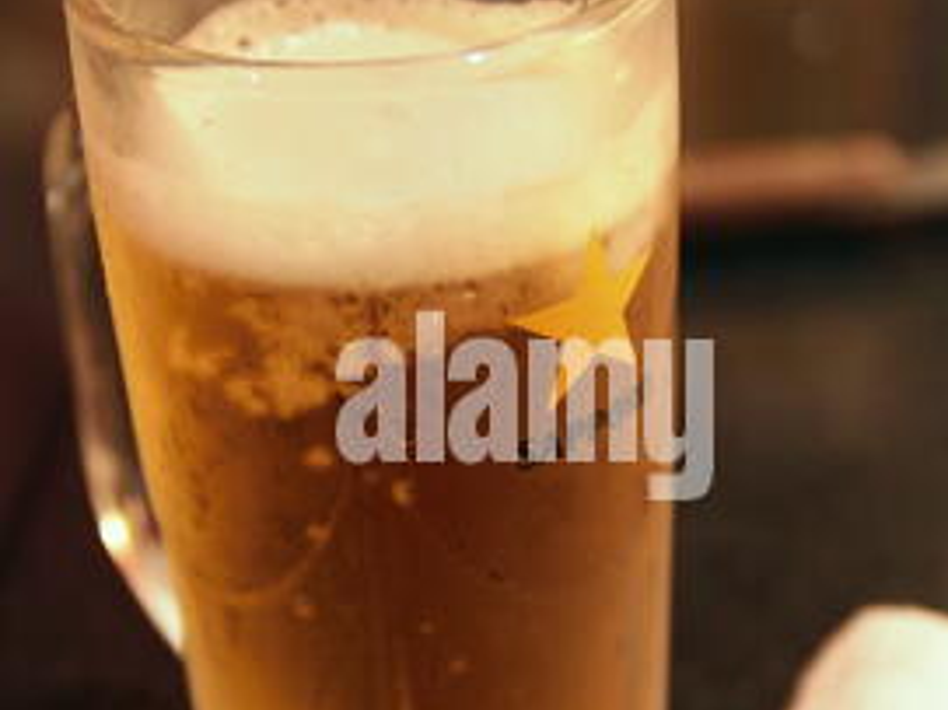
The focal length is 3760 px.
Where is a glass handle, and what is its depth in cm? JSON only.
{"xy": [103, 389], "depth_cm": 57.7}
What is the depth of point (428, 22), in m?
0.55
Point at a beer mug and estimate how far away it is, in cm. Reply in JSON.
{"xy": [299, 299], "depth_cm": 49.5}
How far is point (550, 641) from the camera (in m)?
0.53
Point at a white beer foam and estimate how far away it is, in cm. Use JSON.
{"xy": [393, 141], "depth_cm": 48.9}
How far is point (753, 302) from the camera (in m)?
0.74
